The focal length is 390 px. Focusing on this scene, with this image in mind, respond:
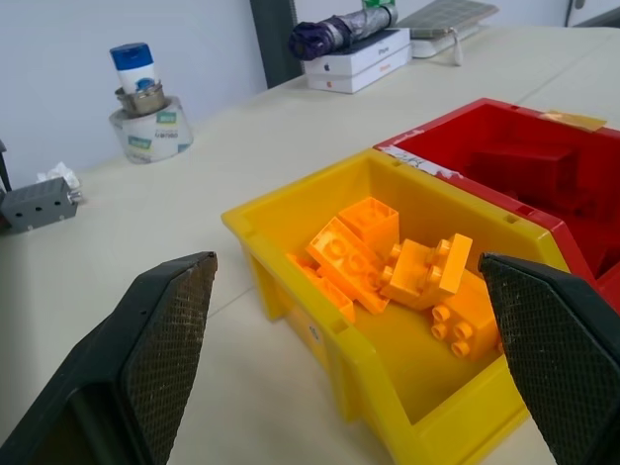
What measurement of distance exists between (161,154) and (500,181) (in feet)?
1.33

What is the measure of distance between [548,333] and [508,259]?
0.02m

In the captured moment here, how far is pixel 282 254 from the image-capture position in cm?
20.0

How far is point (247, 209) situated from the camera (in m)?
0.24

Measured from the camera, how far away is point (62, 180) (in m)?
0.43

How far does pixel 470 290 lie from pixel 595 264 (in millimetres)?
79

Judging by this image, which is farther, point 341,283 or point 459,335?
point 341,283

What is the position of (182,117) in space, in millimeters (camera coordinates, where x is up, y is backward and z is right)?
(154, -520, -170)

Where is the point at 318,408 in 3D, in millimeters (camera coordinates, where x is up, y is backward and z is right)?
(-94, -208, 5)

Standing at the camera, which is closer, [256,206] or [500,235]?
[500,235]

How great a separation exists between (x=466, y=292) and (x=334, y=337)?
0.10 m

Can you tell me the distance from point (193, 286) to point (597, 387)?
7.6 cm

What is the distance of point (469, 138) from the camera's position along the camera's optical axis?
0.32 m

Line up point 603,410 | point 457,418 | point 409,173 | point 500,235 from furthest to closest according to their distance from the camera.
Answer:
point 409,173 > point 500,235 > point 457,418 > point 603,410

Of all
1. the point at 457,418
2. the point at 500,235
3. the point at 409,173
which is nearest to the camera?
the point at 457,418

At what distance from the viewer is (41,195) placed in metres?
0.42

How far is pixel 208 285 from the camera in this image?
98 mm

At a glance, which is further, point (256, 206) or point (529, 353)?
point (256, 206)

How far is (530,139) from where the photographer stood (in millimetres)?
290

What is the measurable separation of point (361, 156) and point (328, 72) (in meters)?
0.38

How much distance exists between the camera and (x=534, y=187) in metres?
0.28

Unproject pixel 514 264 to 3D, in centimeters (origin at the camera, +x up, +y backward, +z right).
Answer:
(-0.7, -8.6, 4.6)

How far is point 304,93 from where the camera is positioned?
637mm
